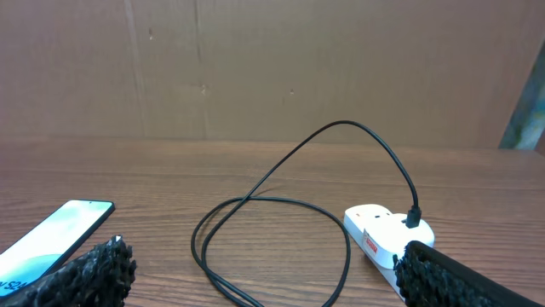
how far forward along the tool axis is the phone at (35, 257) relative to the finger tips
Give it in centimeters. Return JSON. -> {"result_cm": 16.4}
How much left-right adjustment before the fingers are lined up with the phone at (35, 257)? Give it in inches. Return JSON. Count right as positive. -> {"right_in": -10.7}
